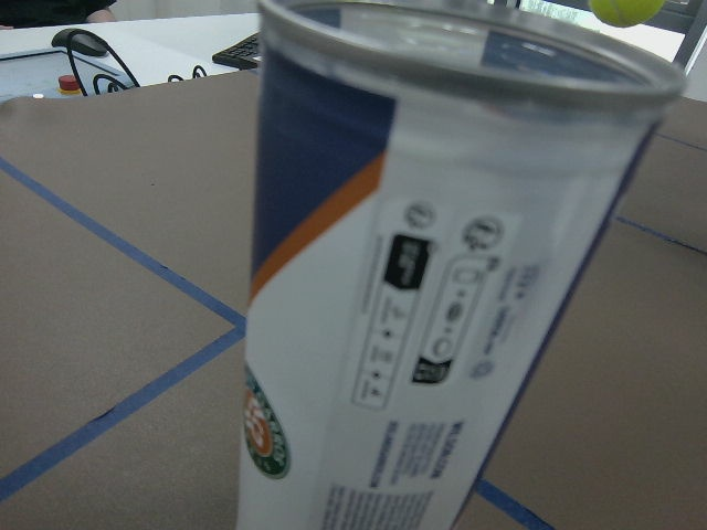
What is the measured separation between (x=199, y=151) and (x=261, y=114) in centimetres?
45.6

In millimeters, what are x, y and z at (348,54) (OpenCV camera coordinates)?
(-1, -28, 69)

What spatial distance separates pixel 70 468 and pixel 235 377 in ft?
0.29

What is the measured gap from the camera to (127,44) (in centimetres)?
112.6

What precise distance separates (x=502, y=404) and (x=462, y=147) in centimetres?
6.2

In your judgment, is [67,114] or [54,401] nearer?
[54,401]

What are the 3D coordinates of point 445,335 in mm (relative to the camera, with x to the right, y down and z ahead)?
(16, 12, 91)

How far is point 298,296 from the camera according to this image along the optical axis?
97mm

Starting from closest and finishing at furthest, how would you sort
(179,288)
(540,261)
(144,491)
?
1. (540,261)
2. (144,491)
3. (179,288)

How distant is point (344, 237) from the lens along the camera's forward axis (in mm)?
84

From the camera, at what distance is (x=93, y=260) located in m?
0.35

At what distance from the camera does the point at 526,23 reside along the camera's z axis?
0.12 meters

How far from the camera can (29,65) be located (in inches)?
33.44

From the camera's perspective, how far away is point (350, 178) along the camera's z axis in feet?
0.26

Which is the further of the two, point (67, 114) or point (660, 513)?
point (67, 114)

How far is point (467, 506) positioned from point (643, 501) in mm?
97

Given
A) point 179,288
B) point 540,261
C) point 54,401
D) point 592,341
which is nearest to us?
point 540,261

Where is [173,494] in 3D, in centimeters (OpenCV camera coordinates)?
(-8.1, 10.2, 23.0)

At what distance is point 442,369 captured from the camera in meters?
0.10

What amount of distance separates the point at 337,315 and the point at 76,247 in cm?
33.1

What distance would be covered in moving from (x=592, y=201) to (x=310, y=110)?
0.05m

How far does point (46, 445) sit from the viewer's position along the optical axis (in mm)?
238
